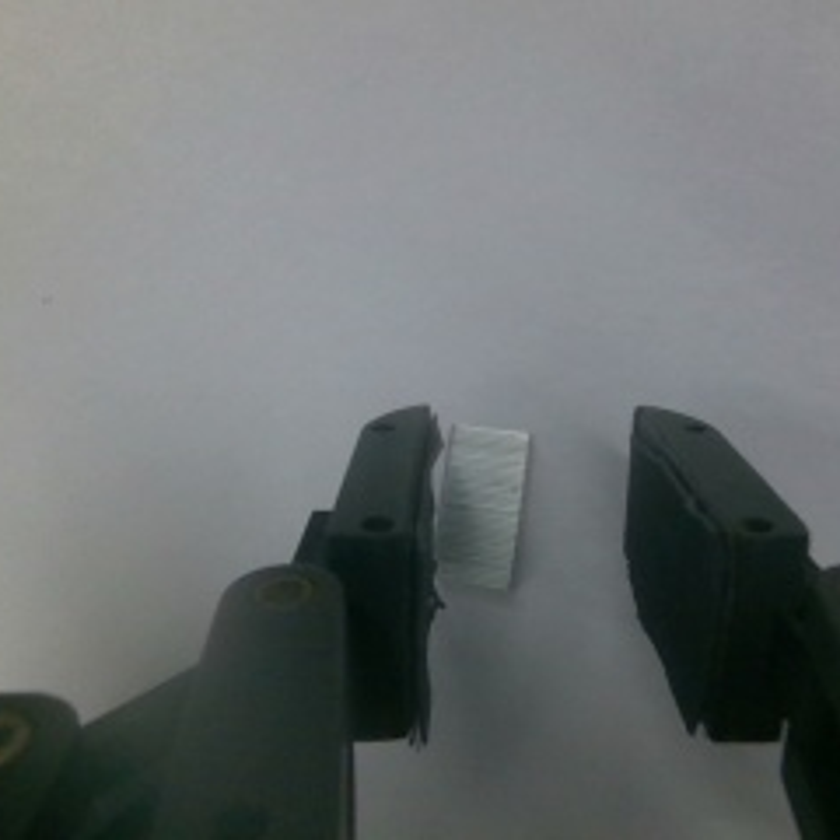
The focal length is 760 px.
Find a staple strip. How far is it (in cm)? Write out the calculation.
Pixel: (484, 509)
Opposite edges: (472, 584), (489, 428)
Apparent size = √((489 − 472)² + (584 − 428)²) = 157 px
True size ≈ 2.6 cm
Depth = focal length × true size / apparent size = 760 × 2.6 / 157 = 12.6 cm
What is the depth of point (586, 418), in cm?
12.5
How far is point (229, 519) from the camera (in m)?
0.133
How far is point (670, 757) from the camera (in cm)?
11.6
